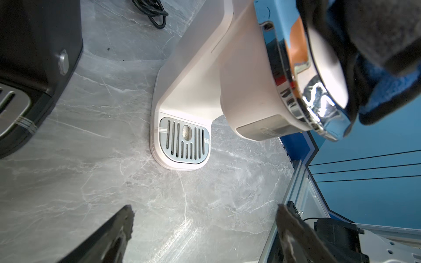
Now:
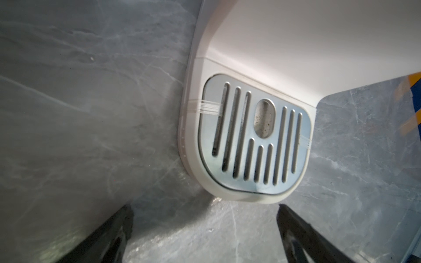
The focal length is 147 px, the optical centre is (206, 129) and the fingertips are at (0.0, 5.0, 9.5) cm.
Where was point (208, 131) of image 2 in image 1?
[163, 139]
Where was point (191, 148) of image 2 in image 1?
[157, 146]
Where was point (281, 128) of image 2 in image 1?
[195, 136]
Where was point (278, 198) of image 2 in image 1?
[198, 165]
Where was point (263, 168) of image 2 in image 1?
[189, 152]
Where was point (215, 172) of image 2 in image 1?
[168, 154]
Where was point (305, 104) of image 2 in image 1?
[204, 125]
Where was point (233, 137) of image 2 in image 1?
[174, 141]
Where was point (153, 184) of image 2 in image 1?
[140, 167]
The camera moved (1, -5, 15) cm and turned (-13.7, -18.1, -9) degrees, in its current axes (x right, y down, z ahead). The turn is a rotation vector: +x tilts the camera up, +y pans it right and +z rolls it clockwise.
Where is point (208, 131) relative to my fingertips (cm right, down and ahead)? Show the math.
In image 1: (163, 139)
Lens distortion: small, but non-square pixels can throw off triangulation
Estimated depth ≈ 9.6 cm
Right of the camera = (x − centre x) × depth ÷ focal length = (208 − 206) × 9.6 ÷ 147 = 0.1 cm
Down from the camera = (y − centre y) × depth ÷ focal length = (131 − 129) × 9.6 ÷ 147 = 0.1 cm
From the fingertips = (right, down, depth) − fingertips = (0.1, 0.1, 9.6) − (0.0, 5.0, 9.5) = (0.1, -4.9, 0.1) cm
Would closing now pinch that exact spot? no
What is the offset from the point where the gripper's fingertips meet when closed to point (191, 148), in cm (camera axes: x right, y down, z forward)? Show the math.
In image 1: (157, 146)
Lens distortion: small
With the camera's turn undone = (157, 146) rotated by (13.7, 18.1, 9) degrees = (206, 107)
Disparity in y = 107 − 148 = -41 px
Pixels from centre = 107 − 129 = -22 px
Depth = (focal length × move down − pixels from centre × move ahead) ÷ disparity = (147 × (-5) − (-22) × 15) ÷ (-41) = (-735 − (-330)) ÷ (-41) = -405 ÷ (-41) = 9.9 cm
Right of the camera = (x − centre x) × depth ÷ focal length = (191 − 206) × 9.9 ÷ 147 = -1.0 cm
Down from the camera = (y − centre y) × depth ÷ focal length = (148 − 129) × 9.9 ÷ 147 = 1.3 cm
From the fingertips = (right, down, depth) − fingertips = (-1.0, 1.3, 9.9) − (0.0, 5.0, 9.5) = (-1.0, -3.7, 0.4) cm
Would closing now pinch that exact spot? no
